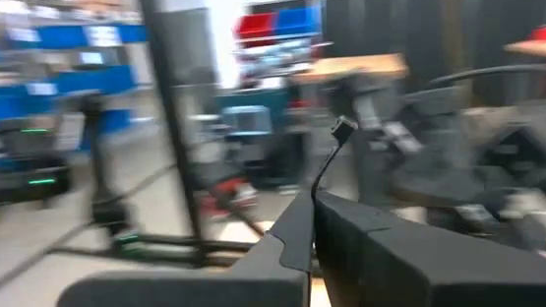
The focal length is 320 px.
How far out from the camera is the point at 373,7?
13.059 feet

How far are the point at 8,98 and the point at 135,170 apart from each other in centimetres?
127.6

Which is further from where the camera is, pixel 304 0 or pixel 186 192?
pixel 304 0

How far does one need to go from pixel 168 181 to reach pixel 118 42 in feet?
5.666

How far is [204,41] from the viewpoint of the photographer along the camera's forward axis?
4.328 m

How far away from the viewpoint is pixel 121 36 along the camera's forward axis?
361.9 centimetres

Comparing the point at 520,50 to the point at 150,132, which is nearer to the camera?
the point at 520,50

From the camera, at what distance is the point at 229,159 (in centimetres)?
291.2

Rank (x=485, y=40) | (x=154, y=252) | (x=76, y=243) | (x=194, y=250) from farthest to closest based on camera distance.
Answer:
(x=485, y=40) → (x=76, y=243) → (x=154, y=252) → (x=194, y=250)

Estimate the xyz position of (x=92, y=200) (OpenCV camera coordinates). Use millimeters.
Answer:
(-409, 106, 731)

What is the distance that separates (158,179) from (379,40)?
125.77 inches

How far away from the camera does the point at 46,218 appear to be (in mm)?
2805

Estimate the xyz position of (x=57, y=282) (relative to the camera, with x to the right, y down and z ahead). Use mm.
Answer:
(-1306, 784, 1954)

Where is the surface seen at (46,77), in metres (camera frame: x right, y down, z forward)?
(-2.118, -0.715, 2.999)

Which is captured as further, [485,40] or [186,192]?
[485,40]

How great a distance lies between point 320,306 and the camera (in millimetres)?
582

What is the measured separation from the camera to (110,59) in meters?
3.528

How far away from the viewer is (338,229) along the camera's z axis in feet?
0.257

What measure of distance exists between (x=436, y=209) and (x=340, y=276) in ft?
0.815

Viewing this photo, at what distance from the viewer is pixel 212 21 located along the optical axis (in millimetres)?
4252

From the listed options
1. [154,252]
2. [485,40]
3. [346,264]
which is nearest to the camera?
[346,264]

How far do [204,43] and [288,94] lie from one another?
2.293m

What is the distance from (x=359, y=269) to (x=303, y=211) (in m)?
0.026
